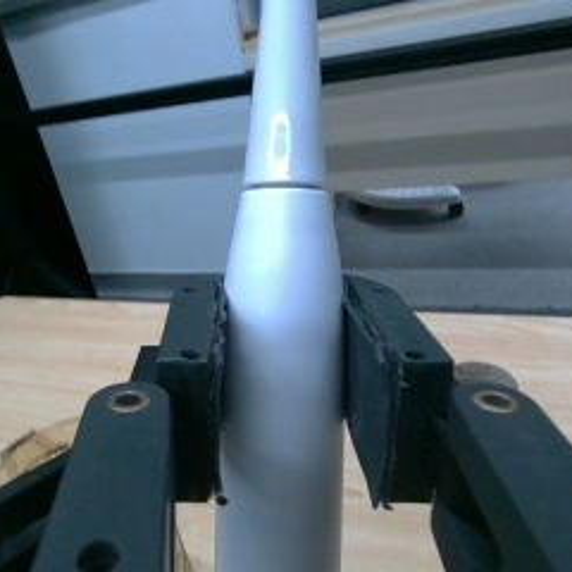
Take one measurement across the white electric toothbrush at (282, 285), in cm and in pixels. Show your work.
Physical span ≈ 2.2 cm
Edge pixels: (224, 284), (341, 288)
Span in pixels = √((341 − 224)² + (288 − 284)²) = 117 px
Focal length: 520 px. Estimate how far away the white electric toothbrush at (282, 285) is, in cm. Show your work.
Depth = focal length × physical span / span in pixels = 520 × 2.2 / 117 = 9.8 cm
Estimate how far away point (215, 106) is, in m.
1.34
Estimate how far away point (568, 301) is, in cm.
125.5
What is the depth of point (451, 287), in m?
1.41
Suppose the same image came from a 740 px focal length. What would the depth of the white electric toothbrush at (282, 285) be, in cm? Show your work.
Depth = focal length × physical span / span in pixels = 740 × 2.2 / 117 = 13.9 cm
